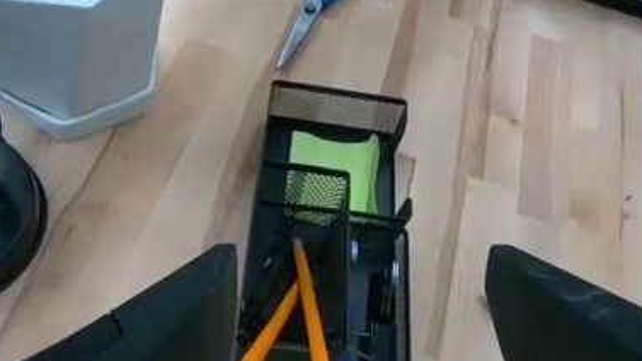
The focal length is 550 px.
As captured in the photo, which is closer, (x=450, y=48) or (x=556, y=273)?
(x=556, y=273)

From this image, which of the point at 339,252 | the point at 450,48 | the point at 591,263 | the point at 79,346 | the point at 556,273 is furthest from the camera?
the point at 450,48

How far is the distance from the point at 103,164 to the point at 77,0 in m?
0.135

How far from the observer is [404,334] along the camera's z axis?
1.134ft

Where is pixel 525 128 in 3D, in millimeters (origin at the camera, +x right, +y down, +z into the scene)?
(180, -46, 486)

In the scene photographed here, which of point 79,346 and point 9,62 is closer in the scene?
point 79,346

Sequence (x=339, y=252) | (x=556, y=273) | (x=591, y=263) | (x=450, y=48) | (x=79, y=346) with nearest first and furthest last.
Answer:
(x=79, y=346) < (x=556, y=273) < (x=339, y=252) < (x=591, y=263) < (x=450, y=48)

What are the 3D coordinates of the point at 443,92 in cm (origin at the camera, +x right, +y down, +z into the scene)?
(10.9, -7.8, 49.3)

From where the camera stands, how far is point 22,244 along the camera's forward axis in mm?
341

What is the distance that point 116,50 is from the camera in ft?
1.166

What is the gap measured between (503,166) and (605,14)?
0.259 meters

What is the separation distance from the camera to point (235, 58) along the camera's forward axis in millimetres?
474

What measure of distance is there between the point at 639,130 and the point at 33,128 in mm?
518

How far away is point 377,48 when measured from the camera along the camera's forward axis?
19.98 inches

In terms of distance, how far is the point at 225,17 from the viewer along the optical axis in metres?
0.496

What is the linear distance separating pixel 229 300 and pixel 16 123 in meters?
0.379

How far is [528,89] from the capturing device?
511mm

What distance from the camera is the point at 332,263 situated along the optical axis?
330 millimetres

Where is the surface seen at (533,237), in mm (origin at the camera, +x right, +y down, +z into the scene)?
(165, 44, 429)

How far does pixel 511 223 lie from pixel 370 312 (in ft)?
0.472

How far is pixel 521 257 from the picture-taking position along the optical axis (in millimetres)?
99

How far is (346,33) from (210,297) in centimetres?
45.7

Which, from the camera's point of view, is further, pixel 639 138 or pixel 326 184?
pixel 639 138
